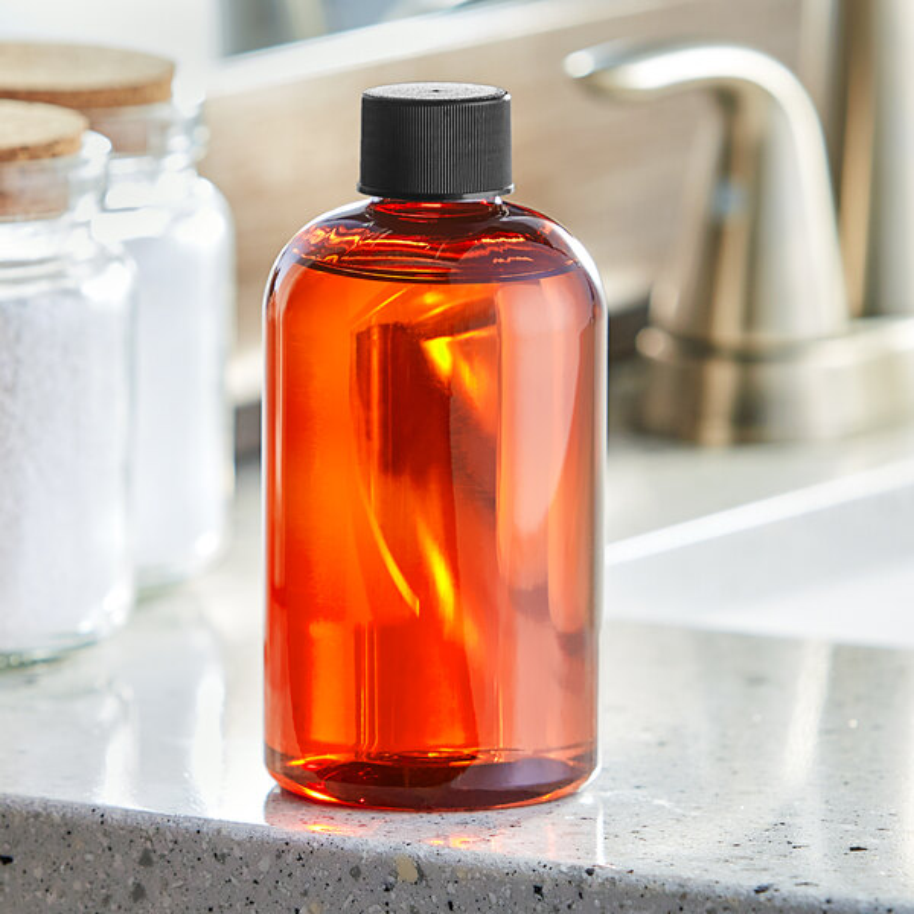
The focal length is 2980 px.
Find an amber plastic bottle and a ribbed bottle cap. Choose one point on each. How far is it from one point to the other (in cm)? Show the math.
Amber plastic bottle: pixel (434, 480), depth ~ 54.4 cm
Ribbed bottle cap: pixel (434, 140), depth ~ 53.3 cm
Offset across the image ~ 6.1 cm
Depth offset = 54.4 - 53.3 = 1.1 cm
Distance = sqrt(offset across the image**2 + depth offset**2) = sqrt(6.1**2 + 1.1**2) = 6.2 cm
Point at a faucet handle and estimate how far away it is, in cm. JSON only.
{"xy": [745, 201], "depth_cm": 83.9}
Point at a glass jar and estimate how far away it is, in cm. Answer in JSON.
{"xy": [175, 331], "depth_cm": 69.6}
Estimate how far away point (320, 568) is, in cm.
55.3
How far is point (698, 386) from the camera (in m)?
0.843
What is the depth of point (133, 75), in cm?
67.2
